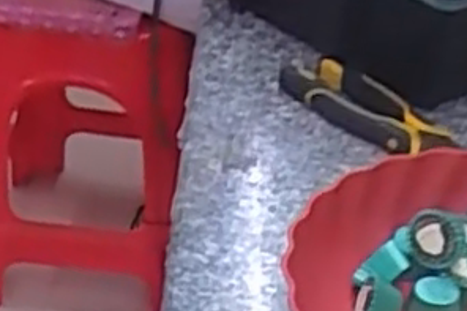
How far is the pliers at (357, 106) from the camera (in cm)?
71.5
